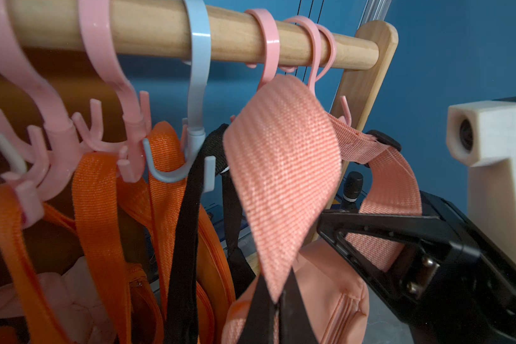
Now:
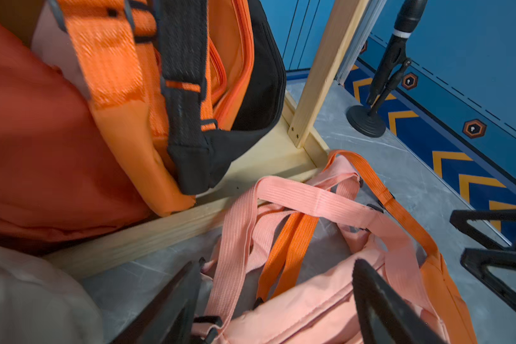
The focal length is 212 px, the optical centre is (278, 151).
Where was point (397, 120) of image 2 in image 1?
hidden
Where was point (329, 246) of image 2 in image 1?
out of view
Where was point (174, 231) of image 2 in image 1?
out of view
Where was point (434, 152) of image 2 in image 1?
hidden
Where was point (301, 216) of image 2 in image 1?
out of view
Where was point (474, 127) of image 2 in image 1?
hidden
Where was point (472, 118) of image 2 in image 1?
hidden
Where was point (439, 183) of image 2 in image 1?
hidden
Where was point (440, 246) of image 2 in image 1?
out of view
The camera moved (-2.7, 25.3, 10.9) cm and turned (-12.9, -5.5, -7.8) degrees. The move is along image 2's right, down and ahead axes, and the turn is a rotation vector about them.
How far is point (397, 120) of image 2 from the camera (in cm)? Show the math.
Same point in image 1: hidden, so can't triangulate
Depth ≈ 67.5 cm
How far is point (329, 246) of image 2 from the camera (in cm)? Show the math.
Same point in image 1: out of view, so can't triangulate
Depth ≈ 34.9 cm
